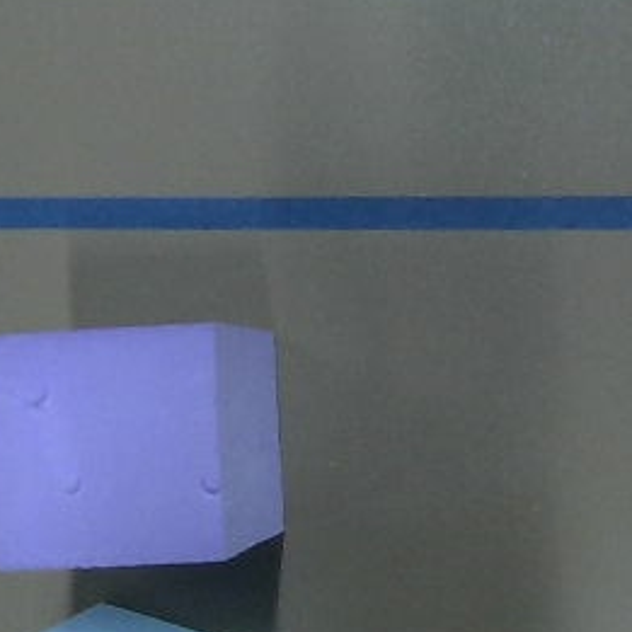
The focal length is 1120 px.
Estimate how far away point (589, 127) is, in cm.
34.4
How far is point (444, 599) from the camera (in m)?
0.340
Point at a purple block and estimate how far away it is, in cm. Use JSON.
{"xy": [134, 437], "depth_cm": 28.9}
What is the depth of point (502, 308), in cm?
34.3
